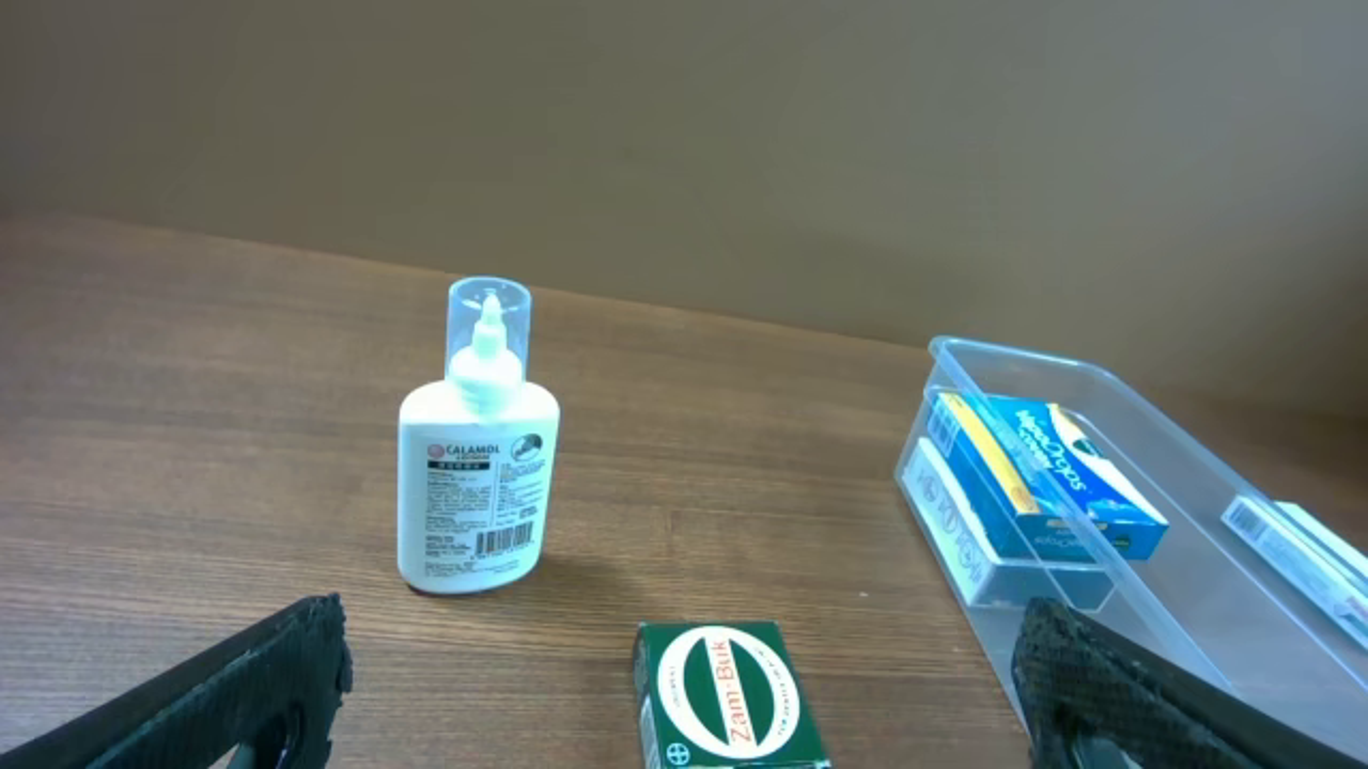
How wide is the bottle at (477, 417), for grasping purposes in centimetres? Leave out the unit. 6.0
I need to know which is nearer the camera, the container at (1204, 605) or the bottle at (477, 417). bottle
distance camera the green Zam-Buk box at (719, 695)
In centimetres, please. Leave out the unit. 26.2
